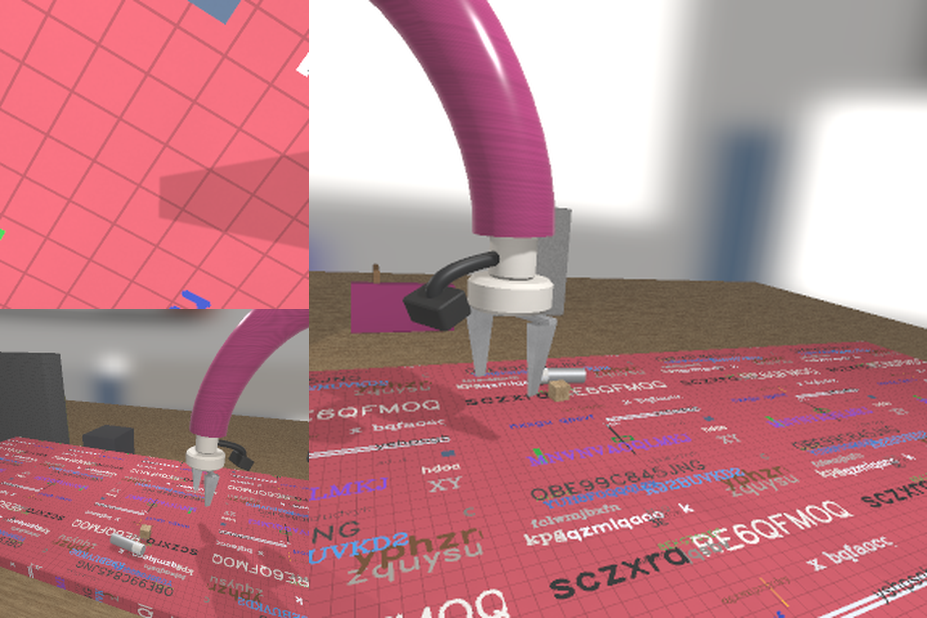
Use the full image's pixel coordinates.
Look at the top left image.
In camera coordinates, point (x=137, y=123) has a depth of 14 centimetres.
The camera is separated from point (x=70, y=184) by 15 centimetres.
Point (x=137, y=123) lies at a distance from point (x=130, y=242) of about 3 centimetres.
Judging by eye, point (x=3, y=220) is 16 centimetres from the camera.
The segment joining point (x=184, y=54) and point (x=70, y=184) has a length of 4 centimetres.
